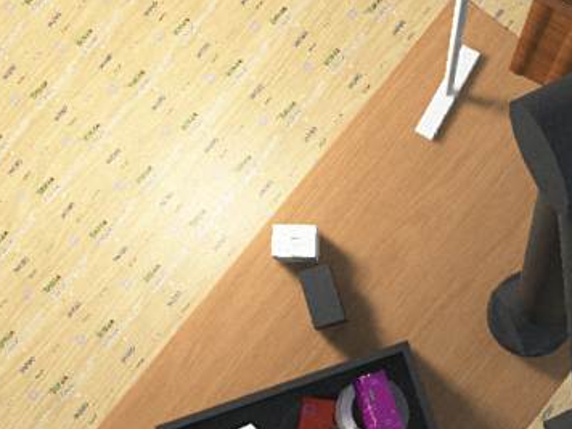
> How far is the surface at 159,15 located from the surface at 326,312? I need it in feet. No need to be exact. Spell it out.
four feet
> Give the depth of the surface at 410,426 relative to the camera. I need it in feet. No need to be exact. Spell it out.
five feet
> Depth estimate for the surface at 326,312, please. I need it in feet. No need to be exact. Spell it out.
five feet
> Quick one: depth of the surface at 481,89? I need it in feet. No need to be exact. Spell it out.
five feet
